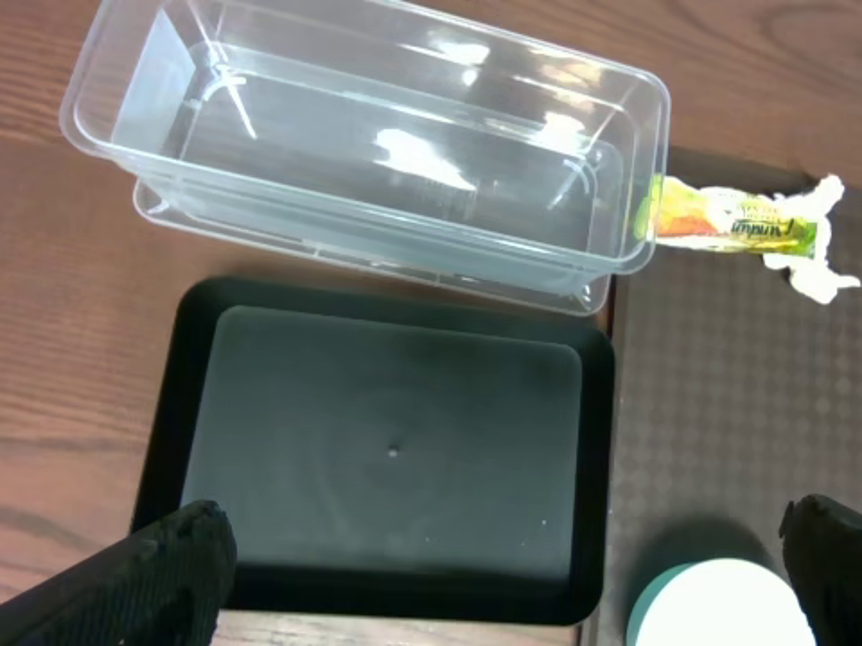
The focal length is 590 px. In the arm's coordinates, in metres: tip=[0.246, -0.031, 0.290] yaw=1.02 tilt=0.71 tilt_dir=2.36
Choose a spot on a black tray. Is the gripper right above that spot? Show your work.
Black tray: at (385, 424)
Going straight down, the gripper lands at: (413, 477)
Gap right in the picture ≈ -0.020 m
Gap up in the picture ≈ 0.034 m
Picture right, in the arm's axes = (cos(yaw), sin(yaw)) = (cos(1.02), sin(1.02)) = (0.523, 0.852)
Picture up, in the arm's axes = (-sin(yaw), cos(yaw)) = (-0.852, 0.523)
Move = gap right * picture right + gap up * picture up = -0.020 * (0.523, 0.852) + 0.034 * (-0.852, 0.523) = (-0.039, 0.001) m
New position = tip + move = (0.246, -0.031) + (-0.039, 0.001) = (0.207, -0.030) m
Length of the move = sqrt((-0.039)^2 + 0.001^2) = 0.039 m
Lined up (within 0.02 m)? 0.039 >= 0.02, so no
